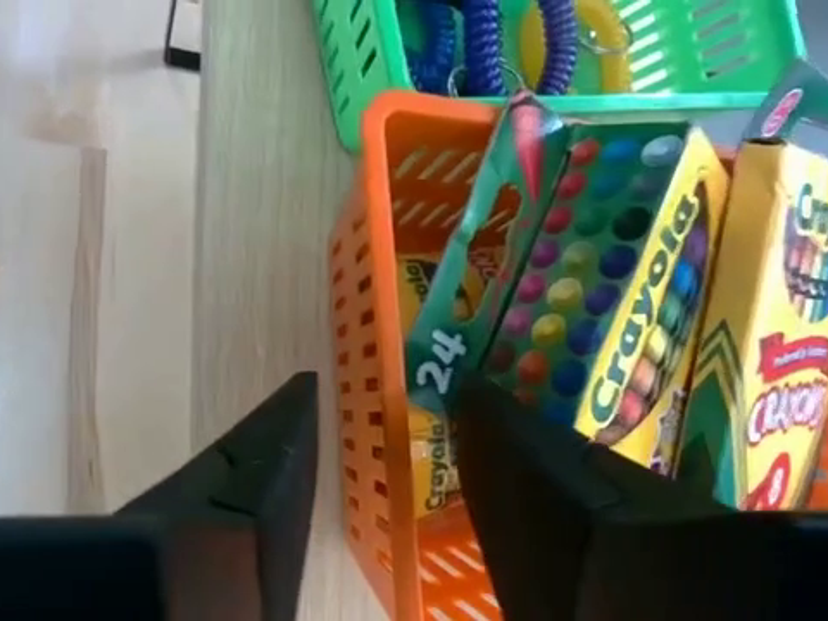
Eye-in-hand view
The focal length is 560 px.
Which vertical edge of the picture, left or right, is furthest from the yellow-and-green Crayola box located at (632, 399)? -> Left.
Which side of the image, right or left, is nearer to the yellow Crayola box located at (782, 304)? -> Right.
